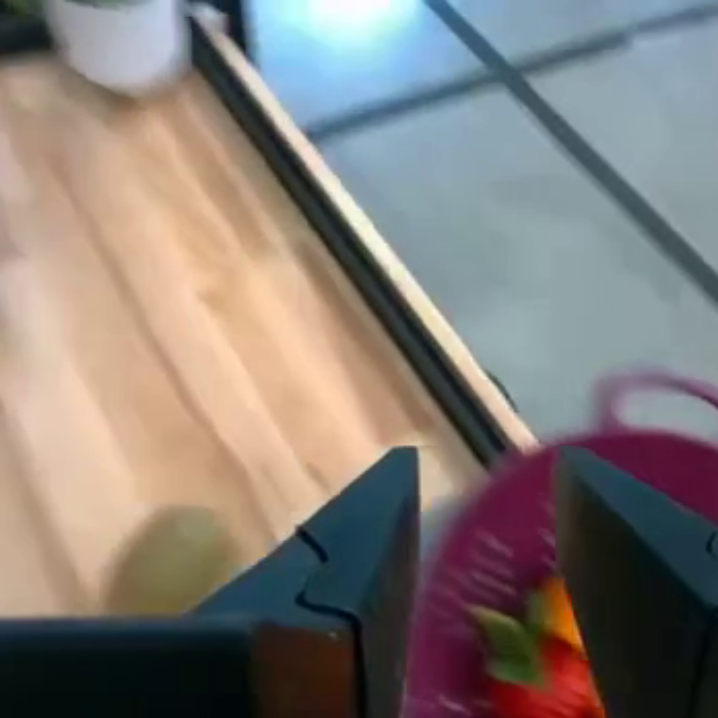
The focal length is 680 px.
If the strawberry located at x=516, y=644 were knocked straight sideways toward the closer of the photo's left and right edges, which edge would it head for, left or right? Right.
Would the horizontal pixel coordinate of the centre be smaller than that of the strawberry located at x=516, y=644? Yes.
